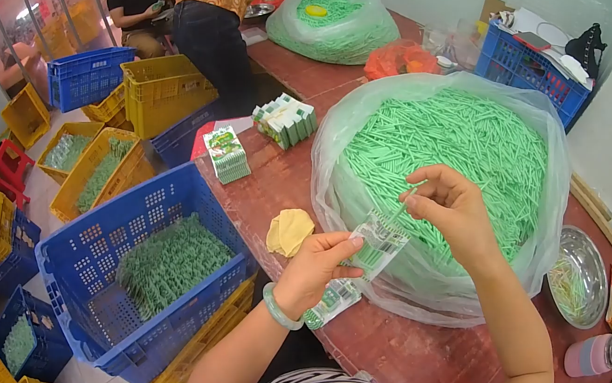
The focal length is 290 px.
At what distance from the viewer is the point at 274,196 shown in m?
0.598

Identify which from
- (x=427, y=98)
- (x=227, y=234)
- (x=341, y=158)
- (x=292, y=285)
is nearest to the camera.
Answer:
(x=292, y=285)

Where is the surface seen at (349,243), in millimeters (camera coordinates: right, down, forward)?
(54, 65, 352)

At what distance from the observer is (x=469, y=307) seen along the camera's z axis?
42.3cm

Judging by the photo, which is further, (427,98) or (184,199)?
(184,199)

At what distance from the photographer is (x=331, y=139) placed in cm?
52.5

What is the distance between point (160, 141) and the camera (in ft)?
4.326

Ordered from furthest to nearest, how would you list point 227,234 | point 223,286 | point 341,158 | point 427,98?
point 227,234 → point 223,286 → point 427,98 → point 341,158

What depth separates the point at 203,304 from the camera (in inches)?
24.45

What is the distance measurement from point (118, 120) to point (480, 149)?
1842 mm

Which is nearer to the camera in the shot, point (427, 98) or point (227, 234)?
point (427, 98)

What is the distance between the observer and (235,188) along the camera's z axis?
62.0 cm

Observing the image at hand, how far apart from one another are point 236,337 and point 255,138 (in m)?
0.497

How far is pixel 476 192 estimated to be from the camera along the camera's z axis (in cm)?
26.9

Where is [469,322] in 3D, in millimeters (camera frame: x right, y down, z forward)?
(287, 224, 402)

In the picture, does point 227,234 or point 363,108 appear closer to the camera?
point 363,108

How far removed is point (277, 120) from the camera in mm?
635

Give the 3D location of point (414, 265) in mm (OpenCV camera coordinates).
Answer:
(167, 112, 405)

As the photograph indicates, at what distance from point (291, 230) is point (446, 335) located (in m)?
0.355

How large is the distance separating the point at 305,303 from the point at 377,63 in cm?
76.5

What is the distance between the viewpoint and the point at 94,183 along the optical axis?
1338 millimetres

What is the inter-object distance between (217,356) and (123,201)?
0.595m

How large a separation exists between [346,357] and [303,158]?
0.436m
